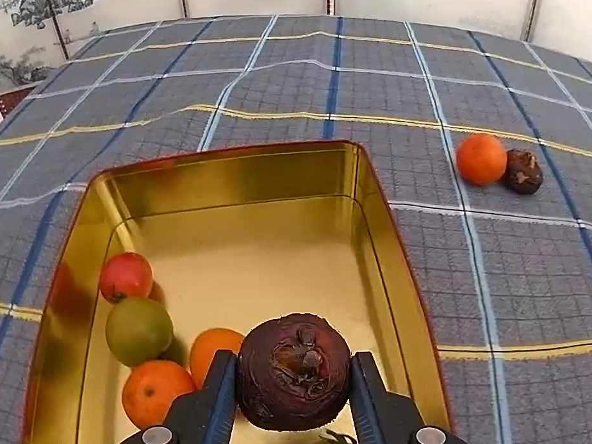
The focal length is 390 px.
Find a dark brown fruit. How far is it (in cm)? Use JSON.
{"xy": [295, 361], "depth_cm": 10.1}
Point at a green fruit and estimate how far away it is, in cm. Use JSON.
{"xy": [138, 327], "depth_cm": 17.8}
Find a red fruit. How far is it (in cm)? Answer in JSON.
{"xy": [127, 274], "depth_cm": 20.3}
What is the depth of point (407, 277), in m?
0.173
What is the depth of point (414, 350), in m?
0.170
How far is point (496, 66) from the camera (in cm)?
41.9
